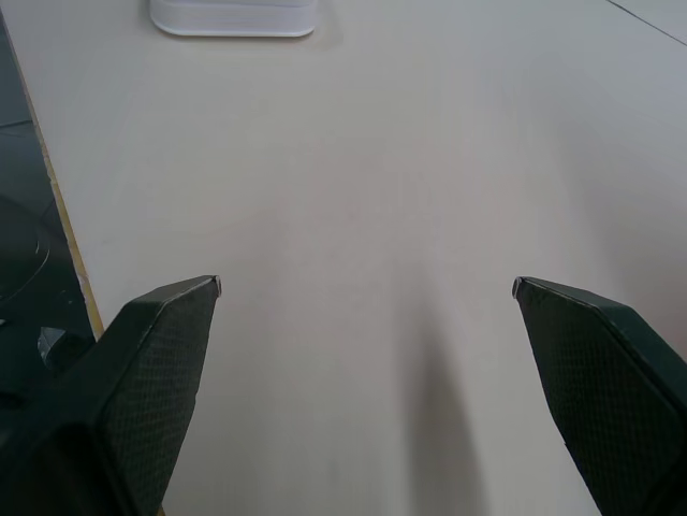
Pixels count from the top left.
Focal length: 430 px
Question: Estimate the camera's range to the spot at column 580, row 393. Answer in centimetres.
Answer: 7.3

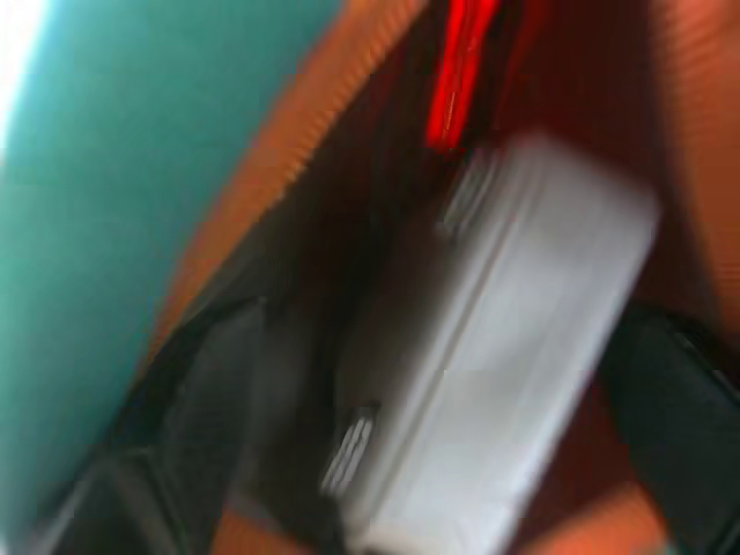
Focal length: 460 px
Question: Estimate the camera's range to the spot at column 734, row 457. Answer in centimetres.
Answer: 6.6

